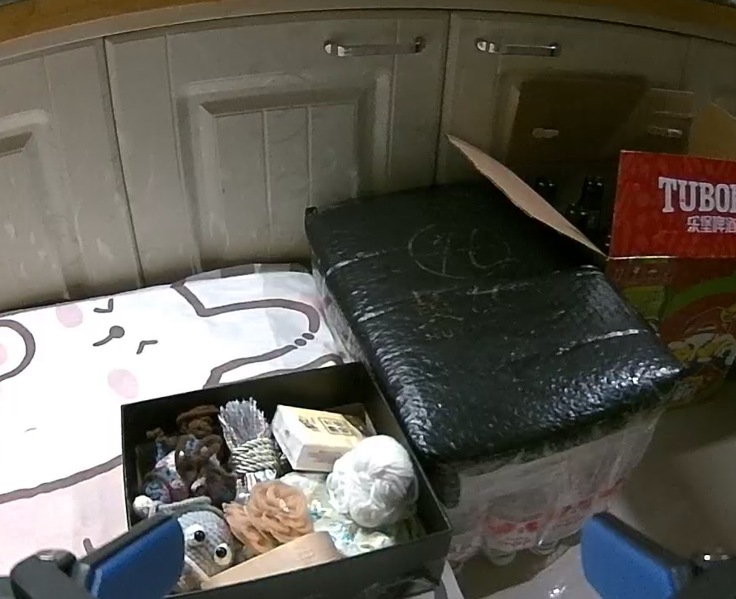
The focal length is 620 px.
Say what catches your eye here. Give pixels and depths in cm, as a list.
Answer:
- black padded stool [492, 323]: 50.6 cm
- grey knitted toy [208, 538]: 36.5 cm
- black open box [310, 592]: 34.4 cm
- red Tuborg carton [707, 257]: 59.1 cm
- white carton [322, 435]: 44.0 cm
- brown knitted flower [278, 515]: 37.5 cm

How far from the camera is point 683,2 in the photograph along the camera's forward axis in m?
0.618

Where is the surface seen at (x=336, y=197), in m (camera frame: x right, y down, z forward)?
(-0.036, -0.116, 0.696)

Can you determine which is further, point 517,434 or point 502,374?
point 502,374

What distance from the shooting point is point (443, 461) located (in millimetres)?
414

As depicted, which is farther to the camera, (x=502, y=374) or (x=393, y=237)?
(x=393, y=237)

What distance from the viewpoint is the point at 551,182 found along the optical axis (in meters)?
0.742

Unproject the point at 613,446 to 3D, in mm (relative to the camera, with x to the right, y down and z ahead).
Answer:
(203, 118, 471)

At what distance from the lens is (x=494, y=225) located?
0.621m

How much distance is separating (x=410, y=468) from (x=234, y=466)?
0.437ft

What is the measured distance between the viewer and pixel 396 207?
2.152ft

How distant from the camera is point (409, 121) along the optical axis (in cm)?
66.4

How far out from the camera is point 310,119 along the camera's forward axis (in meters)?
0.631

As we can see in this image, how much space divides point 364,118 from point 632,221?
0.982 ft

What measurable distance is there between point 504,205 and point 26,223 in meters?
0.521

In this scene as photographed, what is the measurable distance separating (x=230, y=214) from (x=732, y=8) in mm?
684

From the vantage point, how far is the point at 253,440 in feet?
1.463

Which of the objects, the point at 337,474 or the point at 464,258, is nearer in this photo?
the point at 337,474
